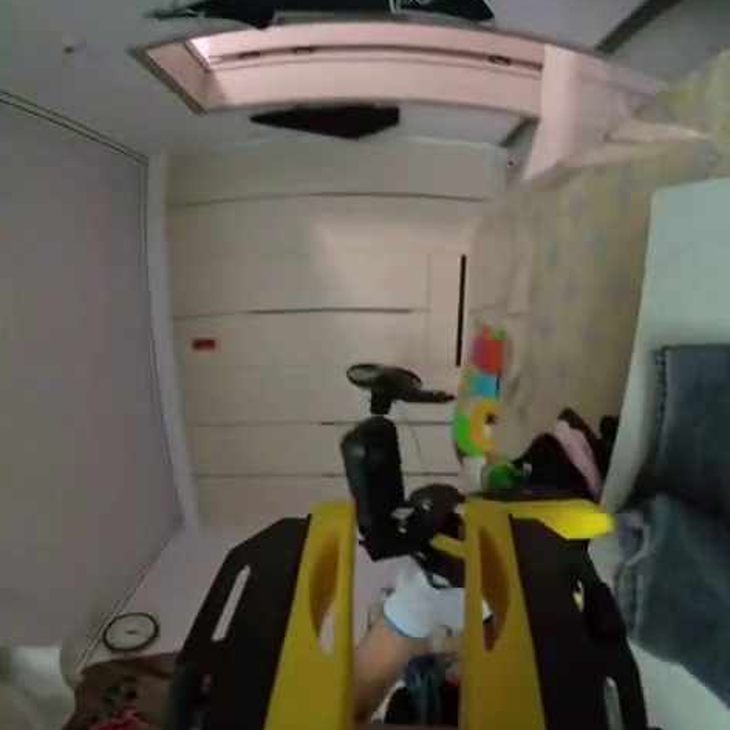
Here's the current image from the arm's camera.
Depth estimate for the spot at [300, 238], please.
Depth: 10 ft.
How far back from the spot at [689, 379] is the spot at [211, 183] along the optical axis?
Around 9 ft, I think.
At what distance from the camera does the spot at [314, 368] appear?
Estimated at 10 ft.
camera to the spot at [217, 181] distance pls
I'd say 10 ft.
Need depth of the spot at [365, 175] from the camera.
I'd say 10 ft.
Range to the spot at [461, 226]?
Approximately 10 ft.
